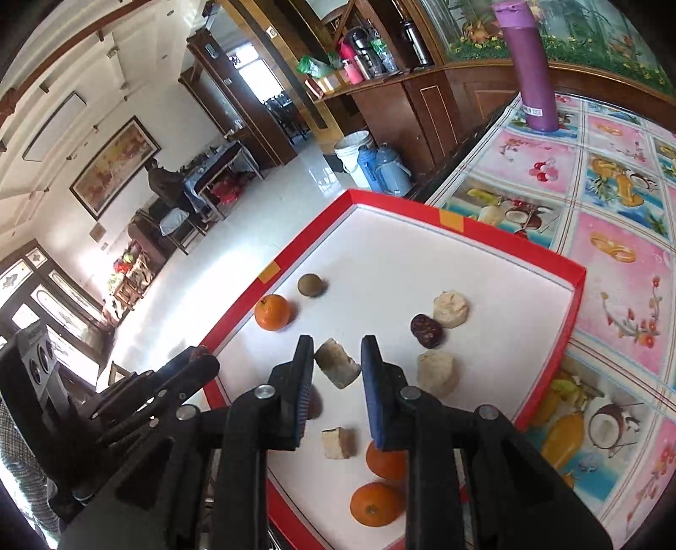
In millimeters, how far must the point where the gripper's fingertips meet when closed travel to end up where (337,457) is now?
78

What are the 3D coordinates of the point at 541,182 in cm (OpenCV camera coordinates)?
(23.2, -10.9, 20.9)

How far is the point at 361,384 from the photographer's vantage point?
0.573 ft

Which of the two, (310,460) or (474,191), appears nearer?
(310,460)

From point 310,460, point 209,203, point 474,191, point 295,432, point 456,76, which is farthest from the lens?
point 209,203

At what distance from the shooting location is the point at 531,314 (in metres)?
0.144

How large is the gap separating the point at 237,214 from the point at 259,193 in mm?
387

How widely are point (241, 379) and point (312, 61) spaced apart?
74.08 inches

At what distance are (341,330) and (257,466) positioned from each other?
167mm

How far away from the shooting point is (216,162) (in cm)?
295.3

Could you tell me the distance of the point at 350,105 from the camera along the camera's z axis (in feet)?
5.645

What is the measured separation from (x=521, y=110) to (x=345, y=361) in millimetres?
504

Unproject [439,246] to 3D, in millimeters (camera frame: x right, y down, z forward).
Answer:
(92, -28, 216)

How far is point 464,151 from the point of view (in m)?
0.294

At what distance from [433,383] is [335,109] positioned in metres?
2.061

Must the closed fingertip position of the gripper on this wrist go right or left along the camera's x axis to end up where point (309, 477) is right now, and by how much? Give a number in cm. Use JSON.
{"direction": "left", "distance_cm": 1.9}

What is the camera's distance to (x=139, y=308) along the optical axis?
121.79 inches

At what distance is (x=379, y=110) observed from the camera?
1290mm

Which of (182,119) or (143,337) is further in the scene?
(182,119)

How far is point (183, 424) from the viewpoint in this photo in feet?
0.177

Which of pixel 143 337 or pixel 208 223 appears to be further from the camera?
pixel 208 223

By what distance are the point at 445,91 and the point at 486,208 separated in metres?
1.247

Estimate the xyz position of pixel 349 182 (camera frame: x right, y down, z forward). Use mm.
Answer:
(121, -805, 2072)

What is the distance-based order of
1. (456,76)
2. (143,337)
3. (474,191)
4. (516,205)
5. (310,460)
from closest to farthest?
(310,460) → (516,205) → (474,191) → (456,76) → (143,337)

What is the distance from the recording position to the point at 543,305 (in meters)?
0.142

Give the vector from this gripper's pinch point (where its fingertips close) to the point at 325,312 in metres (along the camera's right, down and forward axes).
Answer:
(-0.010, -0.007, 0.101)

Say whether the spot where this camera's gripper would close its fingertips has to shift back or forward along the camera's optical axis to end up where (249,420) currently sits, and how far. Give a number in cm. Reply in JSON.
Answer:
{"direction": "back", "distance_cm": 7.1}
